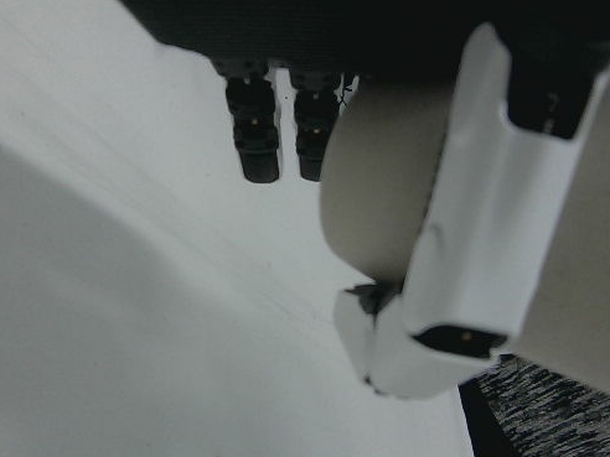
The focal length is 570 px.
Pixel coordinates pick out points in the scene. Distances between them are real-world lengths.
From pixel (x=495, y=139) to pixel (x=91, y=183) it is 27.9 centimetres.
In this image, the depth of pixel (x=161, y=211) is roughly 37.0 centimetres.
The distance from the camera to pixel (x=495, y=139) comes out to 7.3 centimetres.
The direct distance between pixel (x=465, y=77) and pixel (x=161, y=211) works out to 31.5 centimetres.
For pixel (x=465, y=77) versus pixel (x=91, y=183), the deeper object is pixel (x=91, y=183).
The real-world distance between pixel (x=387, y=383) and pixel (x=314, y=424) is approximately 41.5 centimetres.
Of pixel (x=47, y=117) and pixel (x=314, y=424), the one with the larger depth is pixel (x=314, y=424).
